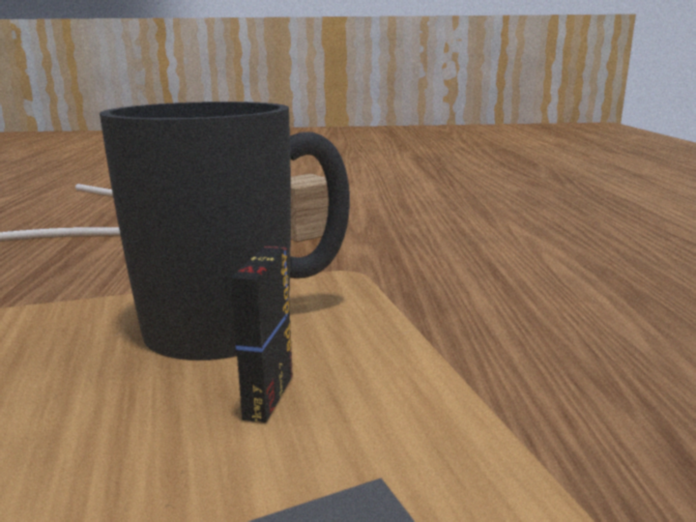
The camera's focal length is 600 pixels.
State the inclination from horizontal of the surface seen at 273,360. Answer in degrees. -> 90 degrees.
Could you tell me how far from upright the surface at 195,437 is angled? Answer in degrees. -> 90 degrees.
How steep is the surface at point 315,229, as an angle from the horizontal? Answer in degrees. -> 90 degrees.
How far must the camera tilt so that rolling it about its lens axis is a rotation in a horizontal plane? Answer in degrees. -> 71 degrees.
